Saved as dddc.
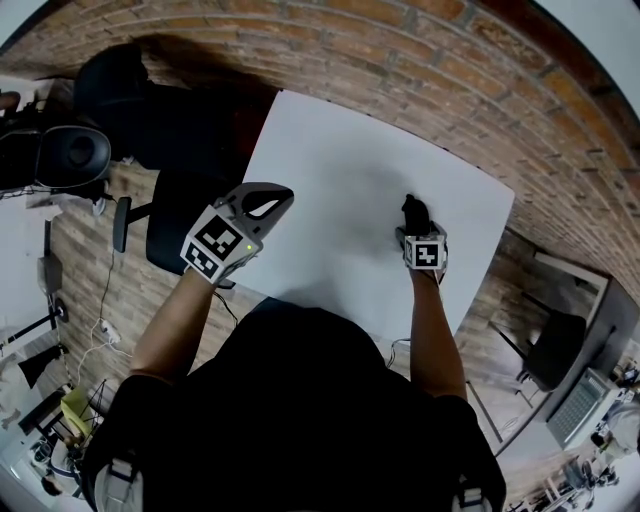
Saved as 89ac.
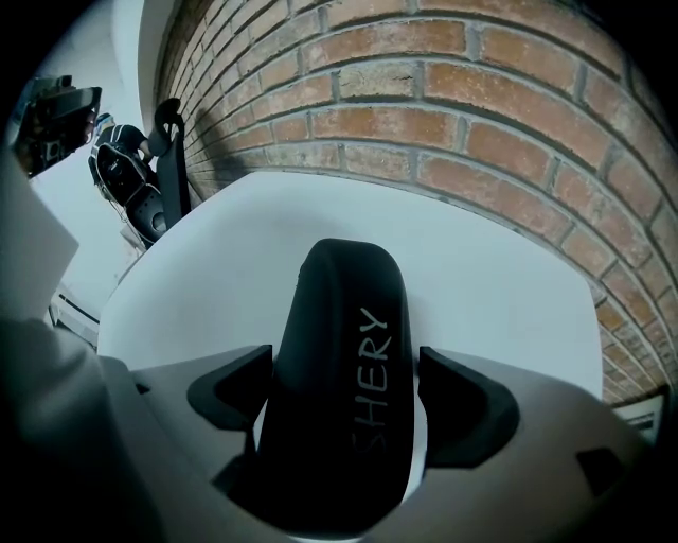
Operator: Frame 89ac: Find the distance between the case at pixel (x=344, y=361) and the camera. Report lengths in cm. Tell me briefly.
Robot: Somewhere near 8.3 cm.
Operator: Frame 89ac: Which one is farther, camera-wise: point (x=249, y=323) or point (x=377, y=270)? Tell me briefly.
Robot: It's point (x=249, y=323).
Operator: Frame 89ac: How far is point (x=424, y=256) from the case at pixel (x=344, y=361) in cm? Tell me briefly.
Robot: approx 13.2 cm
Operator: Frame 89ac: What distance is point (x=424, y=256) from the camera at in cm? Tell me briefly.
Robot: That's 15.7 cm.
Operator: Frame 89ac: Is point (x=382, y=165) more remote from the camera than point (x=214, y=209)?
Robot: no
